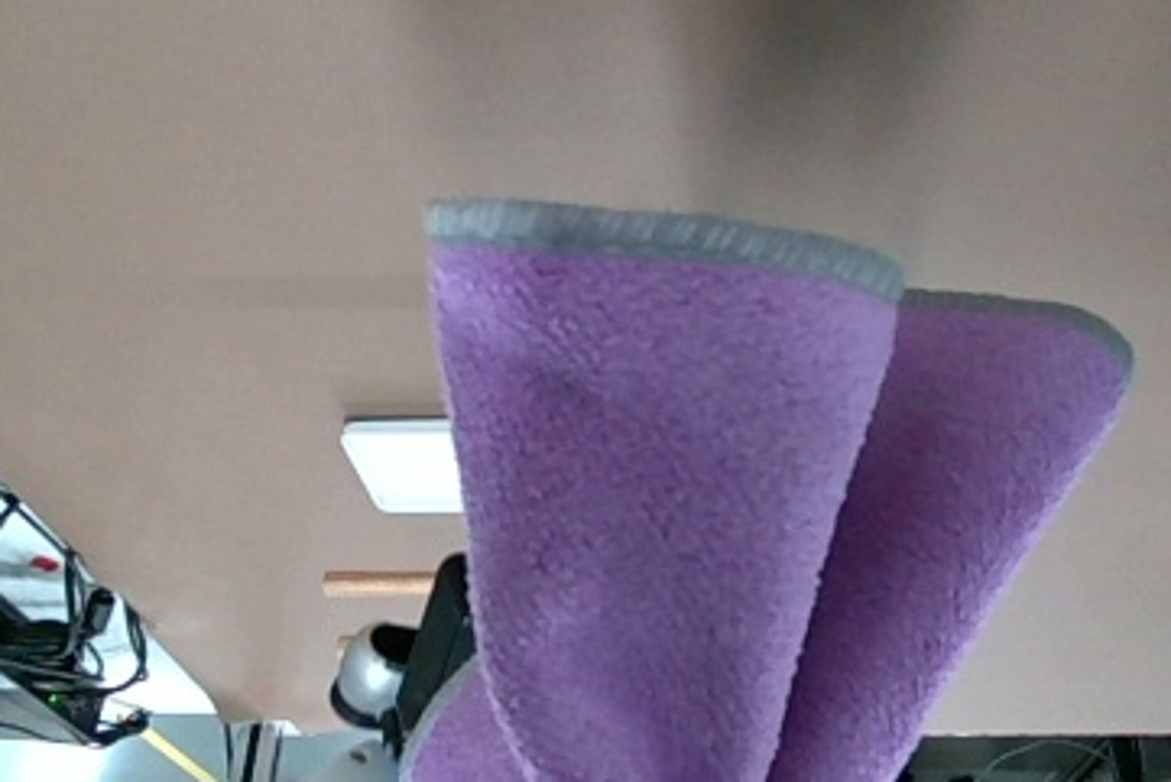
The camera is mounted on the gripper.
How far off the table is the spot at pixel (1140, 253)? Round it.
About 0 cm
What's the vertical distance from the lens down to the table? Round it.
About 42 cm
